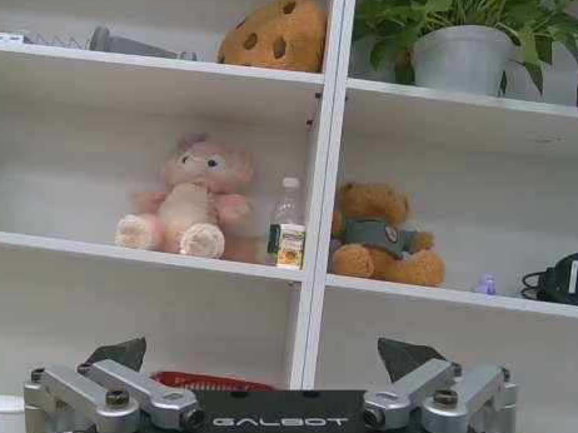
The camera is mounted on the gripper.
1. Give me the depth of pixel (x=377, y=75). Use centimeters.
109.2 centimetres.
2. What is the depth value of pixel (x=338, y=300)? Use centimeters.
105.5 centimetres.
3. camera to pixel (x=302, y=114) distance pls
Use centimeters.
102.0 centimetres.
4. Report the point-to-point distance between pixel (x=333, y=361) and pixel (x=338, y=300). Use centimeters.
12.7 centimetres.
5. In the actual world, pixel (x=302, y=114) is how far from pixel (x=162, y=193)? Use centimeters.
32.9 centimetres.
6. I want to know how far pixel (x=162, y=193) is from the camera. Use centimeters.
96.9 centimetres.
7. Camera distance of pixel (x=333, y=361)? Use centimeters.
103.7 centimetres.
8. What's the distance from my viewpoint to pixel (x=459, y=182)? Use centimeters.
111.6 centimetres.
